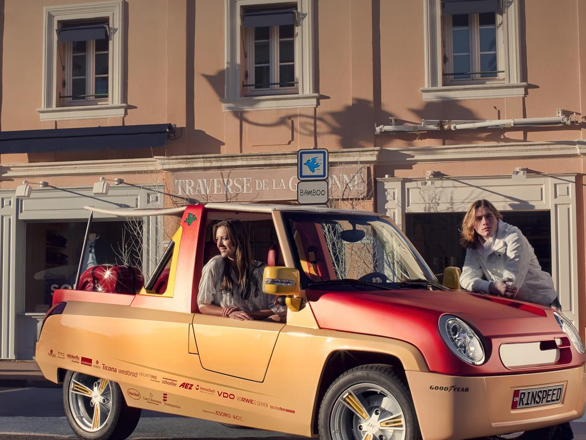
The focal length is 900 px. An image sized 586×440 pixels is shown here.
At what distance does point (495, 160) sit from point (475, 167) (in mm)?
343

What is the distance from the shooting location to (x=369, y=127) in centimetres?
1583

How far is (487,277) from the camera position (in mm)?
6736

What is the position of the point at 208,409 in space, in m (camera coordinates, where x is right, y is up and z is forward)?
(-0.57, -1.28, 6.01)

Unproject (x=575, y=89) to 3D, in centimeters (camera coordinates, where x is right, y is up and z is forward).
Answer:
(476, 219, 1532)

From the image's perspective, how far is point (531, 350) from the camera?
5.36m

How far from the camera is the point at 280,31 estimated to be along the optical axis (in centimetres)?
1662

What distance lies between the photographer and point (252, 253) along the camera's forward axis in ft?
21.2

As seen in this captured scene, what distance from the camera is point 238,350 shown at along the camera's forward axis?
19.2ft

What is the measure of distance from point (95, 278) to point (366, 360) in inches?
110

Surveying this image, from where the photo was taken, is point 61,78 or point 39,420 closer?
point 39,420

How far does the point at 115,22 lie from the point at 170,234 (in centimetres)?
472

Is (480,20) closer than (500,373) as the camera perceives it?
No

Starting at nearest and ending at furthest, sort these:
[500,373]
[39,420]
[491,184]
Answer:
[500,373] < [39,420] < [491,184]

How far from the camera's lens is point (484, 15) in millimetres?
15971

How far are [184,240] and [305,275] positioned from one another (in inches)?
43.8

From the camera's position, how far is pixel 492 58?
15.8 metres

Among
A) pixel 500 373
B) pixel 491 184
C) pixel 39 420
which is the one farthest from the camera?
pixel 491 184

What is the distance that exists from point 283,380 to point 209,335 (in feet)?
2.29

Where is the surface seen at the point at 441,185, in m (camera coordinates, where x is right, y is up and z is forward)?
(2.56, 0.60, 15.53)

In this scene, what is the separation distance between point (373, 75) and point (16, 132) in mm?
6752

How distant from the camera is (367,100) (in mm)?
15843
